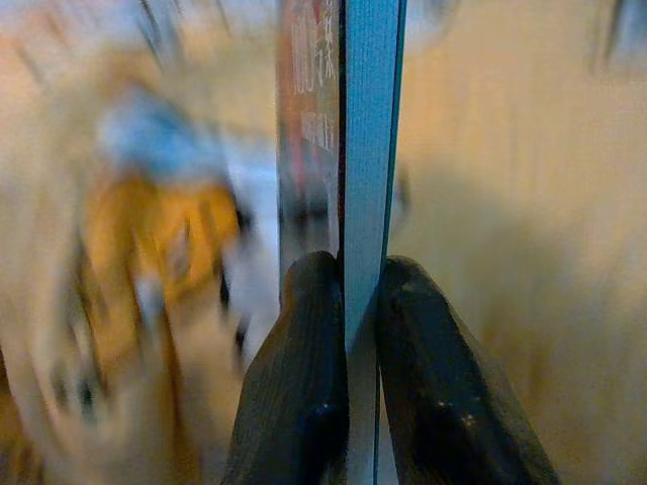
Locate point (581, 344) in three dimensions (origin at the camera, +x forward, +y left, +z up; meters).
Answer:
(0.230, -0.146, -0.061)

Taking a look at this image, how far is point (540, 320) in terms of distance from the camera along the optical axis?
0.764ft

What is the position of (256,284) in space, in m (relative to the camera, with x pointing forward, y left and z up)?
(0.249, 0.042, -0.029)

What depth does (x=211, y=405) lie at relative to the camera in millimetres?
259

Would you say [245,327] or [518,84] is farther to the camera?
[518,84]

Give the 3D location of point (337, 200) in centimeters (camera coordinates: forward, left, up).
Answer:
(8.0, -0.2, 0.7)

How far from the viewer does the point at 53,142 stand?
10.78 inches

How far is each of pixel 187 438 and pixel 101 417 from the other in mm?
66

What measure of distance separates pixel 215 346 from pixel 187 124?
0.16 metres

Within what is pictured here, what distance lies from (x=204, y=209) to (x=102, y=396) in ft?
0.42

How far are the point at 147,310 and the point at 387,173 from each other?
22.2 centimetres

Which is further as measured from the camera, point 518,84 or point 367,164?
point 518,84

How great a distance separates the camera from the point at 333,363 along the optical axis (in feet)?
0.21

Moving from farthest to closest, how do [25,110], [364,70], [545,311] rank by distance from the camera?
[25,110] → [545,311] → [364,70]

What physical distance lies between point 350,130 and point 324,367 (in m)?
0.04

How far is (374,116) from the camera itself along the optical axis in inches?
2.87

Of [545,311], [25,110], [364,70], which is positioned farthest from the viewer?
[25,110]

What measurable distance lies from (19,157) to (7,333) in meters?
0.11

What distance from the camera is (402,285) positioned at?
7.9 centimetres

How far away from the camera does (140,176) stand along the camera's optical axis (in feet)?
0.91

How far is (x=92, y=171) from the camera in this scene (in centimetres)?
27.1

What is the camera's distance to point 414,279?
80 millimetres

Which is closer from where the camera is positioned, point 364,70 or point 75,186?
point 364,70
